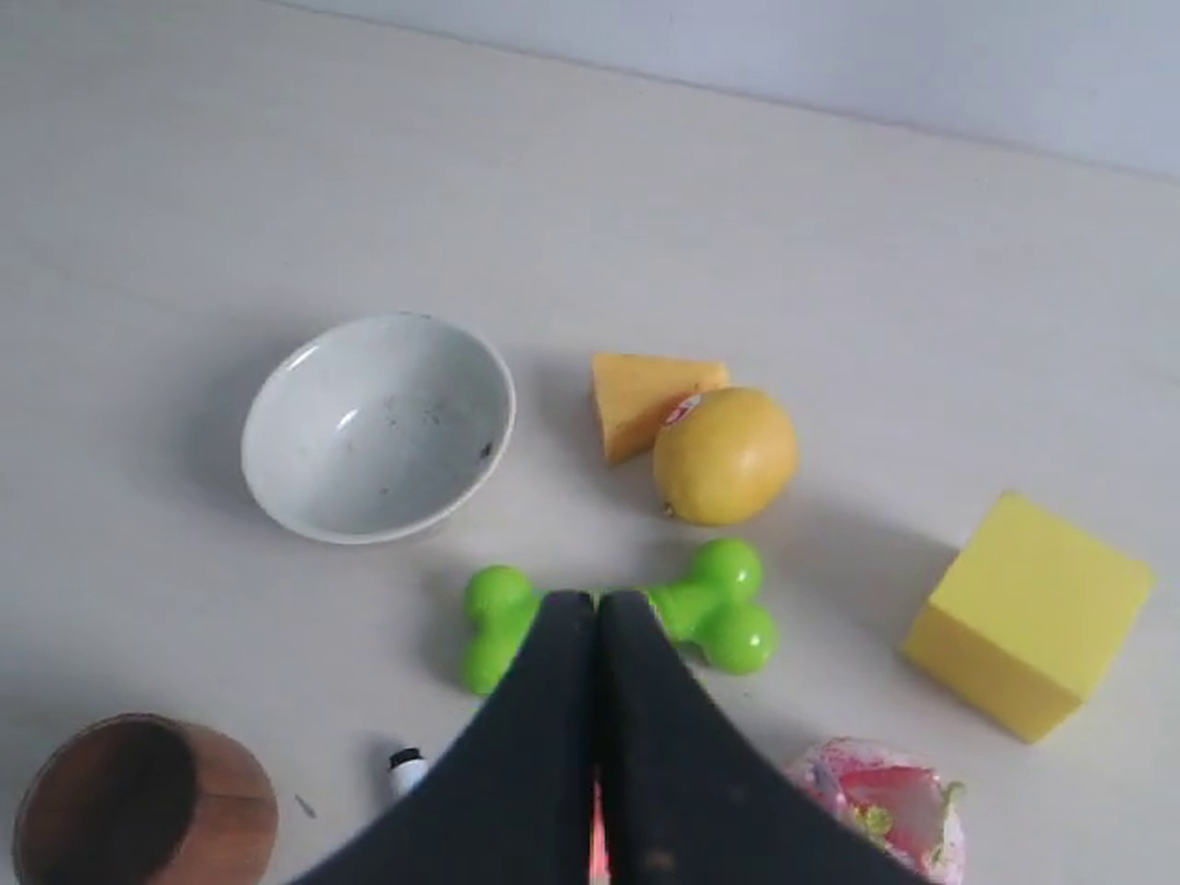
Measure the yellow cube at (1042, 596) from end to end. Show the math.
True span ≈ 8.1 cm
Endpoints: (972, 703), (1085, 533)
Span in the image = √((1085 - 972)² + (703 - 533)²) = 204 px
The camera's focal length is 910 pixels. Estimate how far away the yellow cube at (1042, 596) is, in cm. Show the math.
Depth = focal length × true span / span in the image = 910 × 8.1 / 204 = 36.1 cm
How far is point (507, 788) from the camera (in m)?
0.073
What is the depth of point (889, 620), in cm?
40.0
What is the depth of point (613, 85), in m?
0.623
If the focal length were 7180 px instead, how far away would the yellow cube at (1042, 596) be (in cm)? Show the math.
Depth = focal length × true span / span in the image = 7180 × 8.1 / 204 = 285.1 cm
